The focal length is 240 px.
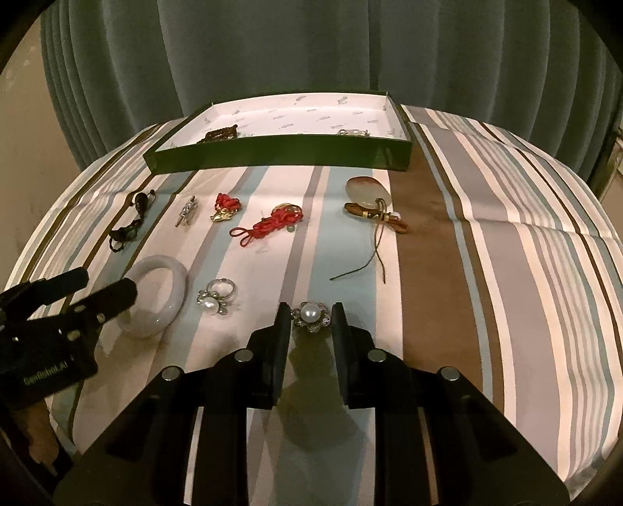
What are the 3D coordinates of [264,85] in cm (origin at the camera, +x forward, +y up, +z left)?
(59.7, 51.1, 15.7)

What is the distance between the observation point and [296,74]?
56.2 cm

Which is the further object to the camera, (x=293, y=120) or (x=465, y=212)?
(x=293, y=120)

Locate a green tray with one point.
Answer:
(280, 154)

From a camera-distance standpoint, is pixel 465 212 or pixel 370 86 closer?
pixel 465 212

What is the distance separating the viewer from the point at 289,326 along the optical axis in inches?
4.14

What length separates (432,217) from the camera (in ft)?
0.59

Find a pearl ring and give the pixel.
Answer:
(216, 298)

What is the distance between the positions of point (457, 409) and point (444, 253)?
0.417 ft

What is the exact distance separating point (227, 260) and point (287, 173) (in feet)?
0.37

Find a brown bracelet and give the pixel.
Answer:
(222,134)

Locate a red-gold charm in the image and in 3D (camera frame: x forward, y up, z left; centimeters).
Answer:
(226, 206), at (19.0, 3.7, 7.5)

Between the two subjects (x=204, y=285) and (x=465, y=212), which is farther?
(x=465, y=212)

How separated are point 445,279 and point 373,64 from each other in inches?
26.19

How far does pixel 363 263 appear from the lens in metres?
0.15

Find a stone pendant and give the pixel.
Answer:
(364, 193)

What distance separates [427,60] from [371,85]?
0.20 meters

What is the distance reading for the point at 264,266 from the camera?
0.16 metres

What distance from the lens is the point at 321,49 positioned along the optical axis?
0.49 metres

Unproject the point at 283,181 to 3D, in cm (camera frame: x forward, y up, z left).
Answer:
(21.9, 6.5, 3.0)

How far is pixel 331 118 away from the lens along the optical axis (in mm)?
319

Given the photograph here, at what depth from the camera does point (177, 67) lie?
0.52 m

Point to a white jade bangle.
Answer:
(156, 300)
